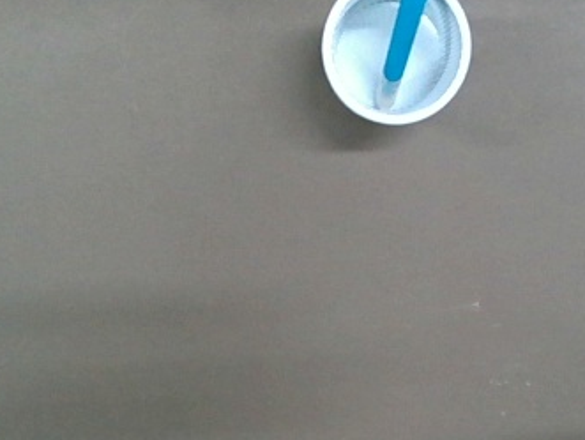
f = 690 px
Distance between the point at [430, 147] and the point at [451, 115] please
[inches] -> 1.1 in
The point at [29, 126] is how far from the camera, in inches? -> 21.6 in
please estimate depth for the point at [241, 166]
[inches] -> 21.4 in
